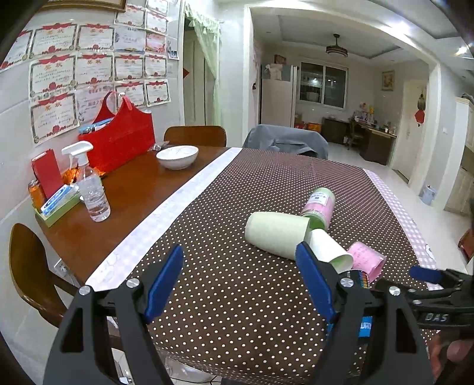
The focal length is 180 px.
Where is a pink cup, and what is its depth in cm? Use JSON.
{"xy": [369, 261], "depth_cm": 22.6}
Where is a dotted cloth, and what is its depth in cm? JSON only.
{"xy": [240, 317], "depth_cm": 21.3}
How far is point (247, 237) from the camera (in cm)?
31.4
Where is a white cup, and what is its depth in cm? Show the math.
Position in the image: (277, 233)
Opposite edges: (273, 253), (280, 212)
Span in pixels = √((280 - 273)² + (253 - 212)²) = 42 px
True span ≈ 7.1 cm
Depth = focal length · true span / span in pixels = 180 · 7.1 / 42 = 30.4 cm
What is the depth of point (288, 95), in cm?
318.9
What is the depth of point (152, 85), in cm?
100.2
